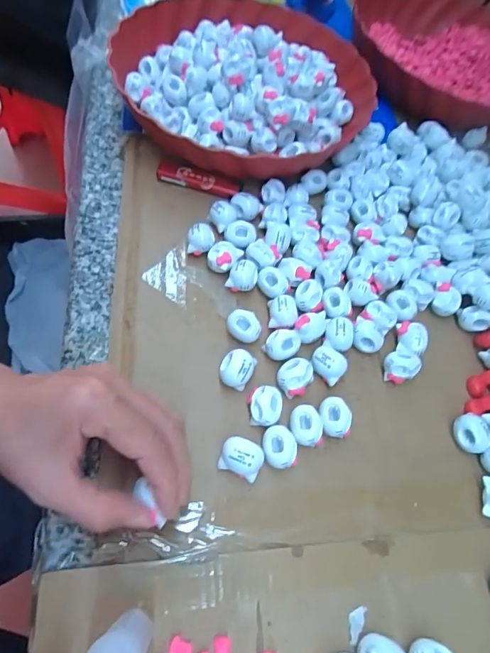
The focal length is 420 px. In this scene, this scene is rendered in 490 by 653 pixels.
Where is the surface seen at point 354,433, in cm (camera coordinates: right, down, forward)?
(7.6, 7.4, 28.9)

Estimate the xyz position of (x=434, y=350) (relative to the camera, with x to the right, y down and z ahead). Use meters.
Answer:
(0.151, 0.020, 0.334)

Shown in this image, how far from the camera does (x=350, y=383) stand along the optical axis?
0.308m

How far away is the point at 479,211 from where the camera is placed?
36.1 centimetres

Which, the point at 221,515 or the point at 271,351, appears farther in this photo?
the point at 271,351

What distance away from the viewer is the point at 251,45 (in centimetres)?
37.4

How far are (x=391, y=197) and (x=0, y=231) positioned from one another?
0.975 m

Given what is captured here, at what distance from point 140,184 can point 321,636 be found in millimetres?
359

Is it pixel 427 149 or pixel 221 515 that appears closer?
pixel 221 515

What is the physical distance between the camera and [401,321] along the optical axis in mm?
328

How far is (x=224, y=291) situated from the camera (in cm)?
32.8

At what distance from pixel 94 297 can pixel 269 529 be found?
0.669 ft

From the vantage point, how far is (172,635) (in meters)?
0.219

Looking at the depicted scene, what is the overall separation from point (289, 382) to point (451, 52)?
511mm

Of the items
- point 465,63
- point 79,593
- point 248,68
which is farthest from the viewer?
point 465,63

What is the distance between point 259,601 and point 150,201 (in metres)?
0.313

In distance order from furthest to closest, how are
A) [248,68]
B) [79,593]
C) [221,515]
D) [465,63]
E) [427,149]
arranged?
[465,63], [427,149], [248,68], [221,515], [79,593]

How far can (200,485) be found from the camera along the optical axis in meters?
0.260

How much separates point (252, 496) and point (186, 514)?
42mm

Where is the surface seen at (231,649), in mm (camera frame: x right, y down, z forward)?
(-7, 169, 220)

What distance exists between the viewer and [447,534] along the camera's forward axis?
267 mm

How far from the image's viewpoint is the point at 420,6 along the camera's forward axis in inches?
21.29

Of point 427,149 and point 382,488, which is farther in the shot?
point 427,149
